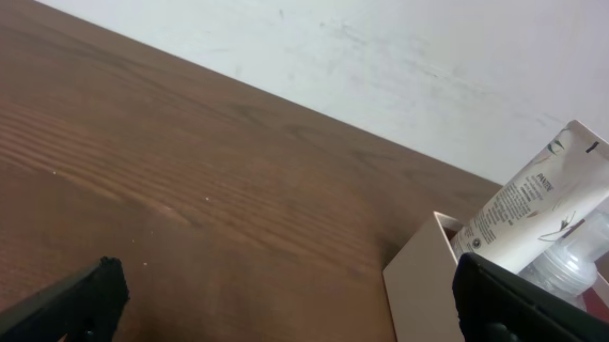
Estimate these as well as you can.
Query: What is the forward (approach-axis) distance from the jaw tips to the tube at column 570, row 177? Reply in plain English.
Result: Approx. 0.123 m.
Query: From the wrist camera, does the tube at column 570, row 177 show up left or right of the gripper? Reply in plain English.
Result: Confirmed: right.
